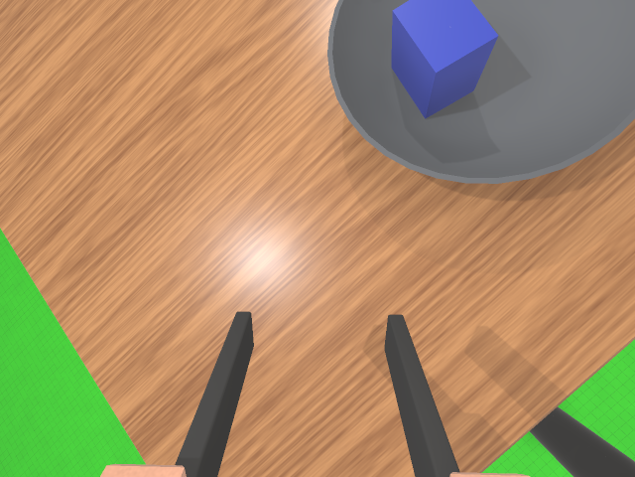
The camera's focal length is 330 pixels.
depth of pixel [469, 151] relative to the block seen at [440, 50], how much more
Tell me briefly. It's 3.1 cm deeper.
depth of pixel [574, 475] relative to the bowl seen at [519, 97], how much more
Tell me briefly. It's 39.2 cm deeper.
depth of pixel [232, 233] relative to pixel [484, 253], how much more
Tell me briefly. It's 3.5 cm deeper.
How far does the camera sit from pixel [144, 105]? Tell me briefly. Approximately 26.2 cm.
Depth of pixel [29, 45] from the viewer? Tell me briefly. I'd estimate 29.6 cm.
